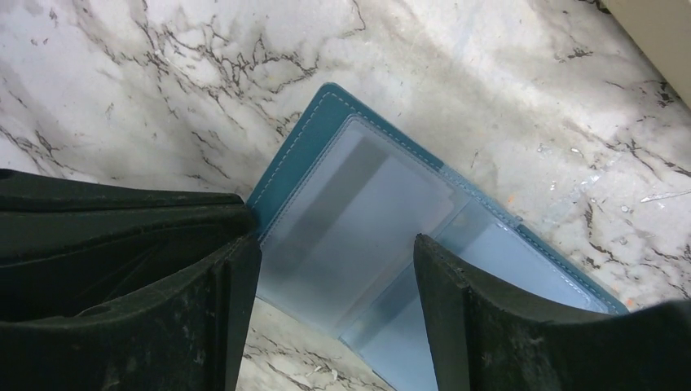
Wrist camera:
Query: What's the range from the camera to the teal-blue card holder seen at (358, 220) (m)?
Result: Approx. 0.151m
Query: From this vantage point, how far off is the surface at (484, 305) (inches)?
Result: Approx. 2.9in
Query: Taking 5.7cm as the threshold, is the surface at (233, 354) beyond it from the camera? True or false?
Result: True
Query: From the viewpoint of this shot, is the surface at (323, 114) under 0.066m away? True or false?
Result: False
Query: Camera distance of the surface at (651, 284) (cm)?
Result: Approx. 14.5cm
